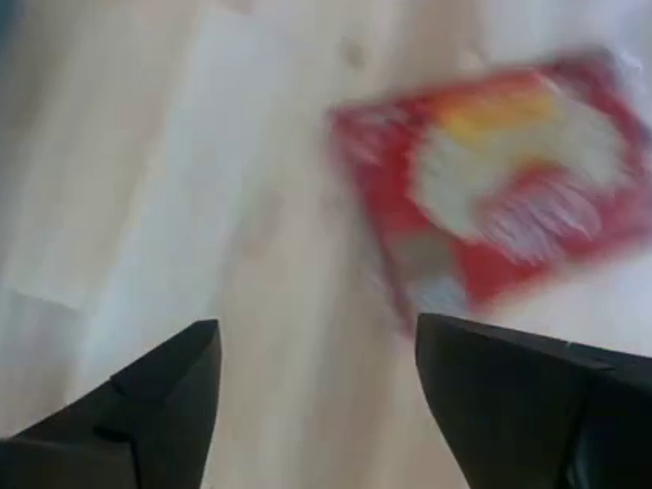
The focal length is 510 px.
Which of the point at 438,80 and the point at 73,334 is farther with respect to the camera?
the point at 438,80

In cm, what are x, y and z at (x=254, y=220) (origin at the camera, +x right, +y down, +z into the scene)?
(-3.3, -1.1, 22.6)

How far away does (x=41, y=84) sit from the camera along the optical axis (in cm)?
21.0

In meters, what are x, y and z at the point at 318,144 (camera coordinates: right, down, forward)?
(-0.005, -0.048, 0.246)

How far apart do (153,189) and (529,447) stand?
7.36 inches

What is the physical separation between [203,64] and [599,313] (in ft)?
0.77

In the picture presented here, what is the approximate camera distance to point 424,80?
274mm

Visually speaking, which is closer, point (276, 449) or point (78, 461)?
point (78, 461)

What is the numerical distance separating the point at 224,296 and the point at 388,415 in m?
0.09

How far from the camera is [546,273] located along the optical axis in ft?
0.81

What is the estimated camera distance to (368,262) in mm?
239

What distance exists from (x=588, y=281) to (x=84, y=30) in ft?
0.91

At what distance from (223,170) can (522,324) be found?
16.2cm

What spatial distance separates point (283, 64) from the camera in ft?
0.82

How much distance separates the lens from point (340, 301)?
0.23 meters

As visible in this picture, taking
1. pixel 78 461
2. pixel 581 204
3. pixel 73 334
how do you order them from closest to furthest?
1. pixel 78 461
2. pixel 73 334
3. pixel 581 204

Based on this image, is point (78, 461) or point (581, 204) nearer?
point (78, 461)

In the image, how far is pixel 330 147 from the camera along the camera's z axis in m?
0.25

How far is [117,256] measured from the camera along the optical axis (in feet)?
0.67

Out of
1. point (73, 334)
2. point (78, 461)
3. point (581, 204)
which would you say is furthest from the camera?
point (581, 204)

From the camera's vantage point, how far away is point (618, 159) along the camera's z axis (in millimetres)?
282

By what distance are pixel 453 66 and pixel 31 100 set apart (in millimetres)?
213

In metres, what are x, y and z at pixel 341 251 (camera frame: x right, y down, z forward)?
(0.006, 0.003, 0.236)
